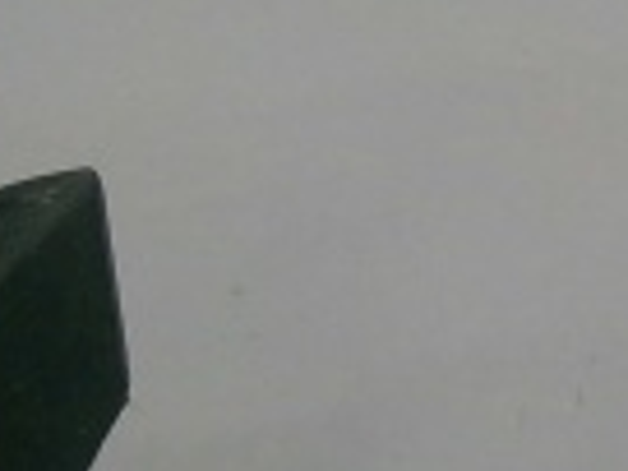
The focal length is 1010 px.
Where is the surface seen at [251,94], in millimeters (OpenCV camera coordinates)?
(-13, -31, 233)

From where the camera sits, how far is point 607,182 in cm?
19.9

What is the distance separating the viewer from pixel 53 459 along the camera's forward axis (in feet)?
0.295

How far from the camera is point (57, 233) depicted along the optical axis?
93 millimetres

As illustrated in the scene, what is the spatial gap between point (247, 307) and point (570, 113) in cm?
8.6

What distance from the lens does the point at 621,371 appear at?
0.529ft

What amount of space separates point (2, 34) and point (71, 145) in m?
0.054

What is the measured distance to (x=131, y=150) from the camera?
220 mm

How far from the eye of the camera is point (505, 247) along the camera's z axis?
0.187 meters

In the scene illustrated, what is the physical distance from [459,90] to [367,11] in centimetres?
4.2

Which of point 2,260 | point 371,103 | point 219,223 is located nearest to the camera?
point 2,260

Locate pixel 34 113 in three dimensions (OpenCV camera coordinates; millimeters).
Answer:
(-60, -26, 233)

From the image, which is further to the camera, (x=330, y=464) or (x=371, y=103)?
(x=371, y=103)

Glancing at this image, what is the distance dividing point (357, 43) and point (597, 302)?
0.100m

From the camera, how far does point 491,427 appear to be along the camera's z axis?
15.6cm

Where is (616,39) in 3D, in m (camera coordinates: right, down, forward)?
(0.074, -0.048, 0.238)

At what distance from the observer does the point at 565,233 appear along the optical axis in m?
0.188

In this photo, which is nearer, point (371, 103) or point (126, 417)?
point (126, 417)

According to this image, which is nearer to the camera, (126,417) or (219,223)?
(126,417)

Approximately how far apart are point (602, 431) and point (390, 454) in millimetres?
34

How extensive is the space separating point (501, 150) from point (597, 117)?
0.025 metres

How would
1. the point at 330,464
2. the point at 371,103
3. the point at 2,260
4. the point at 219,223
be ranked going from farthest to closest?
the point at 371,103
the point at 219,223
the point at 330,464
the point at 2,260

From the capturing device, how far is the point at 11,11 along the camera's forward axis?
0.269m
